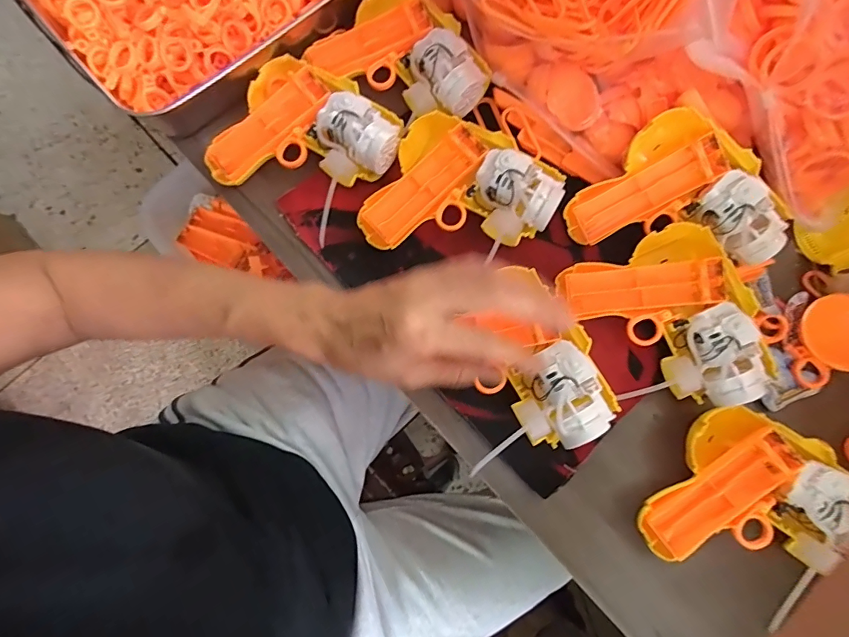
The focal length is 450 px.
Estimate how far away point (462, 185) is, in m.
0.338
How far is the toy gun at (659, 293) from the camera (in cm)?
33.5
